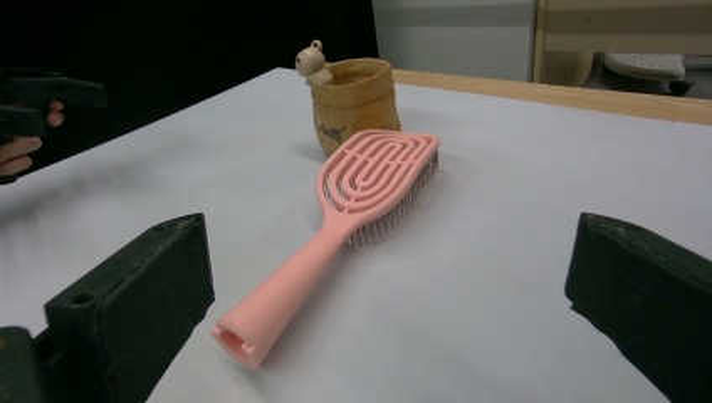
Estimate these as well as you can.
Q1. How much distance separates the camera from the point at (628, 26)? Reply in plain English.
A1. 112.4 cm.

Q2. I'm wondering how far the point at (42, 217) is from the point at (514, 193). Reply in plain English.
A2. Close to 46.9 cm.

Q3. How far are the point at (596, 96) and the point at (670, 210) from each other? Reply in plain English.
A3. 22.1 cm

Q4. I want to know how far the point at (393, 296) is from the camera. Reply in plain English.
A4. About 21.1 cm from the camera.

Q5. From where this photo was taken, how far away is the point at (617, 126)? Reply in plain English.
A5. I'd say 30.6 cm.

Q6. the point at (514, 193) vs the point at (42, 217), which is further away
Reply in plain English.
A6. The point at (42, 217) is deeper.

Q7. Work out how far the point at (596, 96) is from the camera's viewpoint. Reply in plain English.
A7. Its depth is about 39.3 cm.

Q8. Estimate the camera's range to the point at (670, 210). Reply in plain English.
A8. It's 22.0 cm away.

